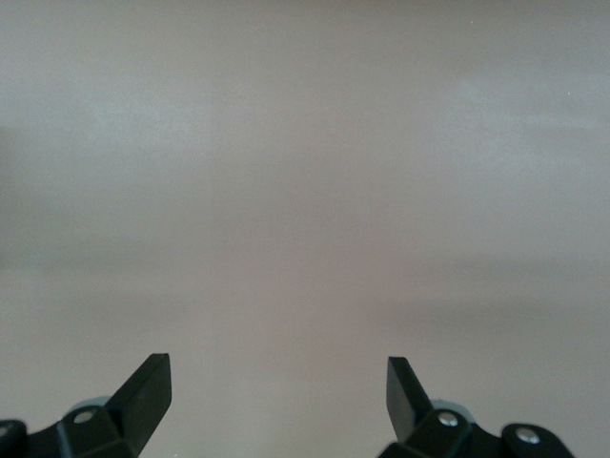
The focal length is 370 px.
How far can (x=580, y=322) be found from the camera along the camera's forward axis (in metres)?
0.562

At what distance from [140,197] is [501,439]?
556mm

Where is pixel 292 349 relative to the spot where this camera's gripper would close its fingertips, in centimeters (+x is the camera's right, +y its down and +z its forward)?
(-1.3, 12.8, 41.7)

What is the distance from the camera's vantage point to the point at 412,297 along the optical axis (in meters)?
0.564

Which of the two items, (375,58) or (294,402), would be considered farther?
(294,402)

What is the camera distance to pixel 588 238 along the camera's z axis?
0.544 m

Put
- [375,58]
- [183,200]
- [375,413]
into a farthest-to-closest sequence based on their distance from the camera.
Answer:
[375,413], [183,200], [375,58]

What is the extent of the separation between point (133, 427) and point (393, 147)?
1.606 feet

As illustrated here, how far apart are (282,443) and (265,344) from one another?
0.174m

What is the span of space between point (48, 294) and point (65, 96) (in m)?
0.305

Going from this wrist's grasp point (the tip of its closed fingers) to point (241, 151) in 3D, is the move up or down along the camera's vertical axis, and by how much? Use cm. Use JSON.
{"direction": "up", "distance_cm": 17.6}

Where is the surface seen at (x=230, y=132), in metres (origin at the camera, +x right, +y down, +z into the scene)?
(-0.113, -0.143, 0.537)

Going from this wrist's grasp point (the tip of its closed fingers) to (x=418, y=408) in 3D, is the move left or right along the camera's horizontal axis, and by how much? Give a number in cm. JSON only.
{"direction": "right", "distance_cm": 4.5}

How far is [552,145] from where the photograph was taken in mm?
527

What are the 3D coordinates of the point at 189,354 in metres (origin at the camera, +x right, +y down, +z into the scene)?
(-0.189, 0.198, 0.586)

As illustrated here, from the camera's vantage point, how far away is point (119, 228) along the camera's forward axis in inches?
22.05

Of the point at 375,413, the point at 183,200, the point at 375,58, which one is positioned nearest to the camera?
the point at 375,58

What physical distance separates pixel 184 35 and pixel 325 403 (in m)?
0.595

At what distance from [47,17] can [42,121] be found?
0.145 meters

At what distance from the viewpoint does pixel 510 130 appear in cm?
52.6

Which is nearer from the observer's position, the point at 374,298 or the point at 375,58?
the point at 375,58

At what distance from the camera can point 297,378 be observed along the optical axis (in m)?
0.587

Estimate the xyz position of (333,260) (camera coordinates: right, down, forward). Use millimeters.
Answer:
(39, 46, 559)

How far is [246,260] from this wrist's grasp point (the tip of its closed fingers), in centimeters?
40.7

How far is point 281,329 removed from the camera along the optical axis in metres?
0.577

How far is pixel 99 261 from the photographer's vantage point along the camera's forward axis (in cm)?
56.8

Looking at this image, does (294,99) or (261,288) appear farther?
(261,288)
